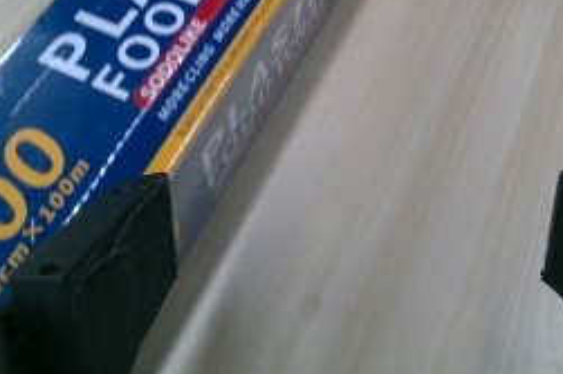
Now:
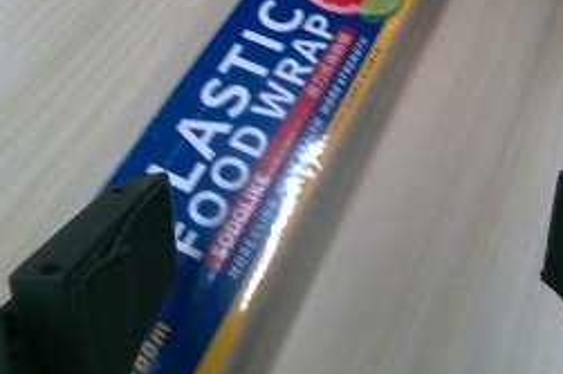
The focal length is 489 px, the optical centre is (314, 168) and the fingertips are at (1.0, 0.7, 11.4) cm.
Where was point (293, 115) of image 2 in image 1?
out of view
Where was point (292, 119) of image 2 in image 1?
out of view
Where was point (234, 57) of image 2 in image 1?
out of view
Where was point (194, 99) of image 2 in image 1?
out of view
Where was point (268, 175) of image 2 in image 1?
[206, 21]
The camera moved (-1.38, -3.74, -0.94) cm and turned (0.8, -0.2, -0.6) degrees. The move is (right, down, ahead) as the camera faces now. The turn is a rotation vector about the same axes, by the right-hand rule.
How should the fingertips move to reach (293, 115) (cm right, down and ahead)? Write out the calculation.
Same point in image 1: out of view, so can't triangulate
Estimated depth ≈ 14.0 cm
Right of the camera = (x - centre x) * depth / focal length = (293 - 314) * 14.0 / 489 = -0.6 cm
Down from the camera = (y - centre y) * depth / focal length = (115 - 168) * 14.0 / 489 = -1.5 cm
Offset = (right, down, depth) - fingertips = (-0.6, -1.5, 14.0) - (1.0, 0.7, 11.4) = (-1.6, -2.2, 2.6) cm
Between the fingers? no
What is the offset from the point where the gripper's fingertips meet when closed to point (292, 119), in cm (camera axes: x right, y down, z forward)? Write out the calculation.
Same point in image 1: out of view, so can't triangulate
Estimated depth ≈ 14.0 cm
Right of the camera = (x - centre x) * depth / focal length = (292 - 314) * 14.0 / 489 = -0.6 cm
Down from the camera = (y - centre y) * depth / focal length = (119 - 168) * 14.0 / 489 = -1.4 cm
Offset = (right, down, depth) - fingertips = (-0.6, -1.4, 14.0) - (1.0, 0.7, 11.4) = (-1.6, -2.1, 2.6) cm
Between the fingers? no
